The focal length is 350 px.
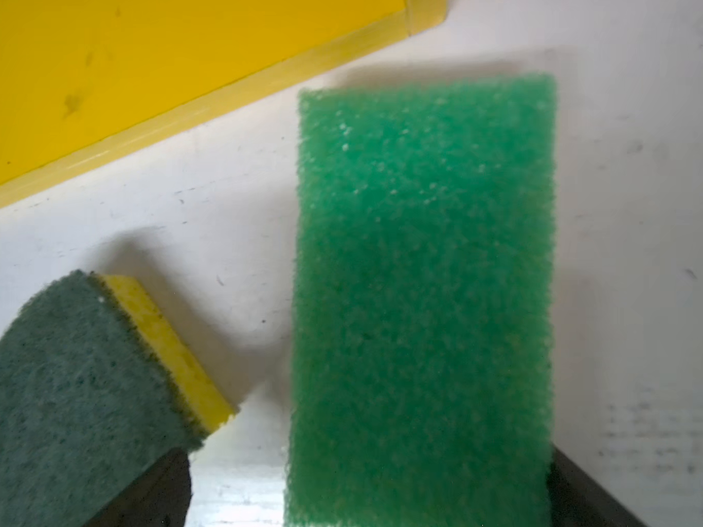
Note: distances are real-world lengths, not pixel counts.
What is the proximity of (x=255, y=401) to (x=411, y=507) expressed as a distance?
62mm

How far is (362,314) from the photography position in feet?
0.290

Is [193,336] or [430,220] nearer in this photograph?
[430,220]

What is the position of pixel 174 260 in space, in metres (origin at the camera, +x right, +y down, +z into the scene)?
(-0.064, -0.001, 0.127)

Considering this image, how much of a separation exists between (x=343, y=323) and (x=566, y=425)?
0.071 metres

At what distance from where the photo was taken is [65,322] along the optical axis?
112mm

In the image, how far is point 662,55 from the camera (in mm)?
95

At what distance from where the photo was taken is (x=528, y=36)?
103mm

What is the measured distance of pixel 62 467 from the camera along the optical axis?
0.108 meters

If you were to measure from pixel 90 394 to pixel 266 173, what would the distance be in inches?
3.32

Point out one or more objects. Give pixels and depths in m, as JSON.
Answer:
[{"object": "green-topped sponge", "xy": [423, 309], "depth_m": 0.085}]

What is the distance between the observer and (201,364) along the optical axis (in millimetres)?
124

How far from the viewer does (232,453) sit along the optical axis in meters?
0.121

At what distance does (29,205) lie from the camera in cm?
14.2

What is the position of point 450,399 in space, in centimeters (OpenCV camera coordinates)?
(2.4, 3.0, 8.2)

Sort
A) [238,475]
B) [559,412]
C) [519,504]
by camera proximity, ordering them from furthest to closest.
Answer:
1. [238,475]
2. [559,412]
3. [519,504]

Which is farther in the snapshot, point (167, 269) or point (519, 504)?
point (167, 269)
